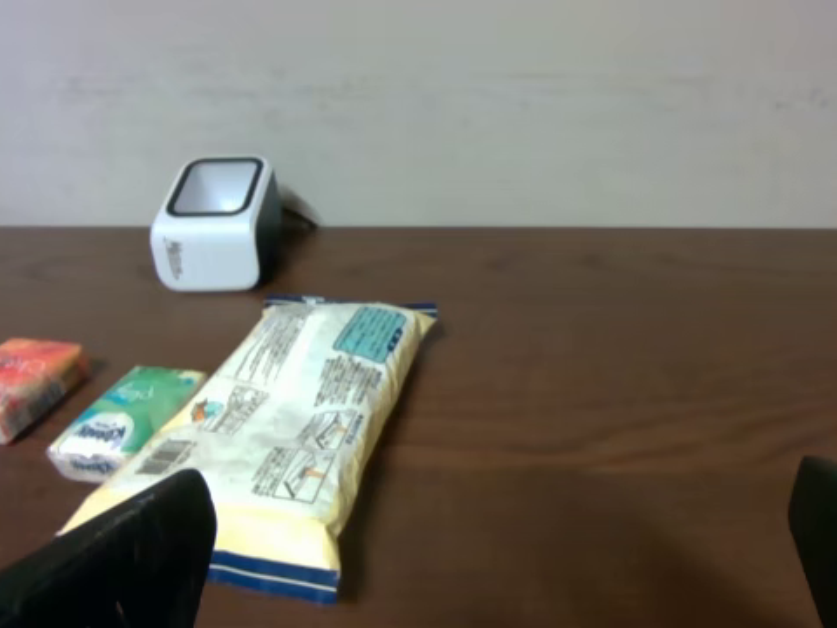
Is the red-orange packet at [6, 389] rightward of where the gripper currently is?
no

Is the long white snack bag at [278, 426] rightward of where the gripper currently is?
no

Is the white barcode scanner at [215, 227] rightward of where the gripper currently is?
no

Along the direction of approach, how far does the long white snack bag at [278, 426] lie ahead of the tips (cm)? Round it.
17 cm

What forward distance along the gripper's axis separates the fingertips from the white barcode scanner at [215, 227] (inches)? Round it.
15 in

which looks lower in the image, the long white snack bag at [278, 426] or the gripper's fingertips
the gripper's fingertips

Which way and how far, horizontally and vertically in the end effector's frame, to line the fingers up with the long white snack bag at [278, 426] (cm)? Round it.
left 11 cm and down 11 cm

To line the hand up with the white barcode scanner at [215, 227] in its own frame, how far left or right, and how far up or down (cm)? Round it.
left 23 cm and down 6 cm

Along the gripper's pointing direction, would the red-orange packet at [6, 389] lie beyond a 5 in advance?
yes

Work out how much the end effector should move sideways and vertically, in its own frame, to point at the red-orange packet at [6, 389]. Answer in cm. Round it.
left 29 cm and down 11 cm

